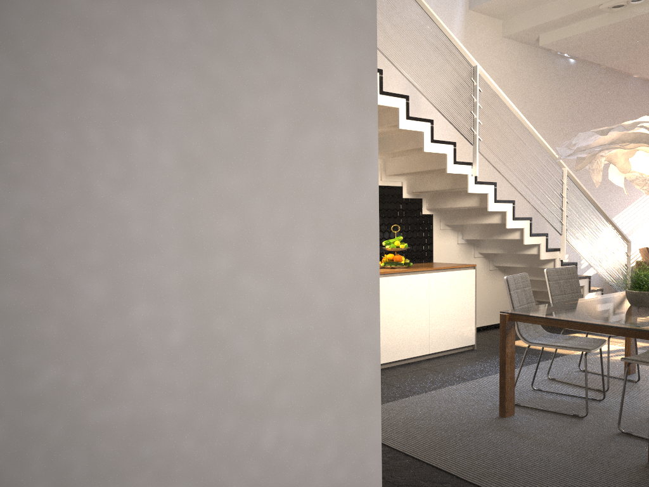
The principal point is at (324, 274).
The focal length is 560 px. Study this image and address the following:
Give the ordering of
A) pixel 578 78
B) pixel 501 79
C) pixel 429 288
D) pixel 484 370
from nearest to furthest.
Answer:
1. pixel 484 370
2. pixel 429 288
3. pixel 501 79
4. pixel 578 78

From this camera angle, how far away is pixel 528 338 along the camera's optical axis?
3989 millimetres

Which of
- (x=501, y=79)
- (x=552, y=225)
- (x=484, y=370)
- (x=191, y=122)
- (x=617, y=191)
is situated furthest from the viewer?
(x=617, y=191)

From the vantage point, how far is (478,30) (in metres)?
6.53

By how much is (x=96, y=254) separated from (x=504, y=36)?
7.43 metres

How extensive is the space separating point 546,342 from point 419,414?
1034 millimetres

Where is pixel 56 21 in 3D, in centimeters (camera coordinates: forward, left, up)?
(27, 13, 12)

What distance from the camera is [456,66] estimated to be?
495 centimetres

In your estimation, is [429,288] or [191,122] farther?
[429,288]

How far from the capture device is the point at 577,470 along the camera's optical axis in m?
2.91

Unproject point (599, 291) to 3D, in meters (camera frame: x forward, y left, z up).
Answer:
(6.71, -3.29, -0.20)

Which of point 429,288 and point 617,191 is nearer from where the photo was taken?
point 429,288

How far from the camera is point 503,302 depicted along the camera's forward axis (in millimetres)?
7078

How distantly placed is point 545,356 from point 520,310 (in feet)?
6.56

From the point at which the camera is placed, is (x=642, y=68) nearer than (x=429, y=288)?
No

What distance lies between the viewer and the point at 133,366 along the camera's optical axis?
0.99 ft

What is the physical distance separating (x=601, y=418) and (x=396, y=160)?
3053 millimetres

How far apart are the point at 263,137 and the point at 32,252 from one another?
0.48 feet

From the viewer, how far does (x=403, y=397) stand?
4233 mm

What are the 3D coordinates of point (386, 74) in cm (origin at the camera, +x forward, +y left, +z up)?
(573, -63, 204)

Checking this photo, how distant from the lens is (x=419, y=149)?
511 centimetres

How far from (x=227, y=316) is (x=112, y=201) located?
0.30ft

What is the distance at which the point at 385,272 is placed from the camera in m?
5.04
